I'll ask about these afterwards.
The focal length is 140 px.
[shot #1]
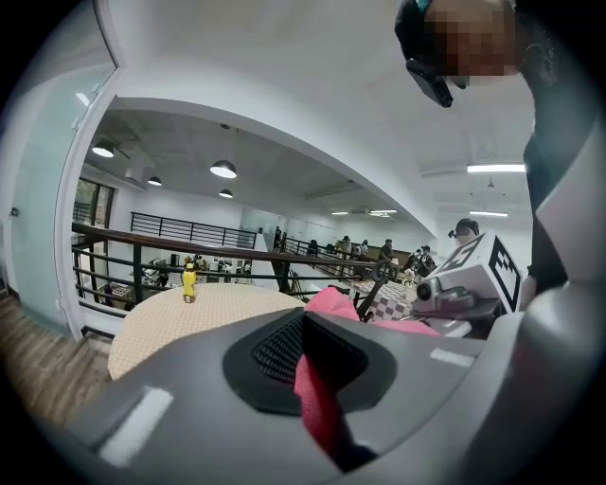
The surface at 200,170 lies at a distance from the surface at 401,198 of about 24.3 feet.
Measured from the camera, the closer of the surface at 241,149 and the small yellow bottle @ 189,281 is the small yellow bottle @ 189,281.
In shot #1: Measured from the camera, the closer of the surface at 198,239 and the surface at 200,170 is the surface at 200,170.
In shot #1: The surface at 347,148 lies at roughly 5.8 feet from the camera.
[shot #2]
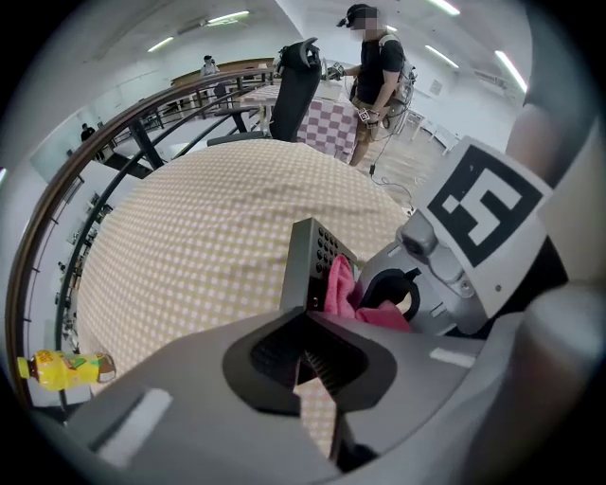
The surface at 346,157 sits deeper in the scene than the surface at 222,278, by 3.7 feet.
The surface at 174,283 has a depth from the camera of 0.7 feet.
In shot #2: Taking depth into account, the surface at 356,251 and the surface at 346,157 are 4.7 feet apart.
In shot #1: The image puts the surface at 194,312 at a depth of 2.0 feet.
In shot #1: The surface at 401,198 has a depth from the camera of 8.9 feet.
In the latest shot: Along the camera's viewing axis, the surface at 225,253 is 0.8 feet out.
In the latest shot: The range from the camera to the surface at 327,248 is 0.5 feet.
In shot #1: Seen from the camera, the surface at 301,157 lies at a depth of 14.6 feet.
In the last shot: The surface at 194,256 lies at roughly 0.7 feet from the camera.
